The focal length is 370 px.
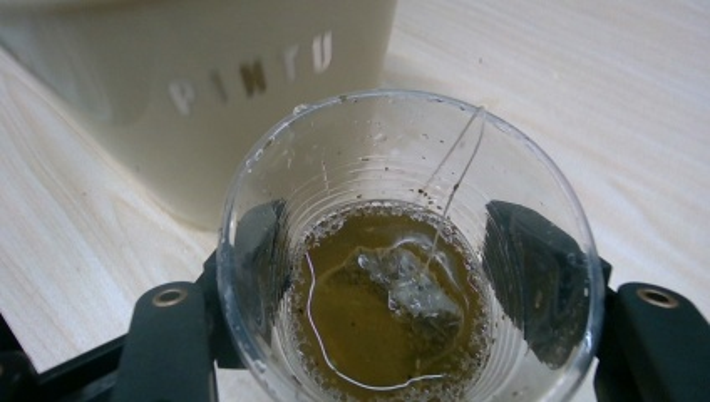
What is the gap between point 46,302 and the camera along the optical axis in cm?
16.7

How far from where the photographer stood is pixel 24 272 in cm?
17.4

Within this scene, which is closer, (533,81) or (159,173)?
(159,173)

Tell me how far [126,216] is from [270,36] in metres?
0.14

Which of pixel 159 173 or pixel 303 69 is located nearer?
pixel 303 69

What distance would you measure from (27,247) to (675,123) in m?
0.38

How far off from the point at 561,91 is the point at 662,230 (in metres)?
0.11

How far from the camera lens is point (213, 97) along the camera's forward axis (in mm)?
110

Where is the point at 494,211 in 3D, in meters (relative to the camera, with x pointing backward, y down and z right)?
(-0.116, 0.004, 0.045)

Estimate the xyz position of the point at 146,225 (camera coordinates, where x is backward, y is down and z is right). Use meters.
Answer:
(-0.188, 0.013, -0.108)

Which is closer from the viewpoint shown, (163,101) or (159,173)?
(163,101)

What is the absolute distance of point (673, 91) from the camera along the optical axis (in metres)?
0.25

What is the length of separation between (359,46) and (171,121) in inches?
2.65

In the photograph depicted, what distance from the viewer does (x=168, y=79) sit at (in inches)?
3.91

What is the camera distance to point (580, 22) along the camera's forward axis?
289 mm

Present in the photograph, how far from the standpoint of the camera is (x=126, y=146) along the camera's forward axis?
0.411 ft

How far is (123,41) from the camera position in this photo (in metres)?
0.09
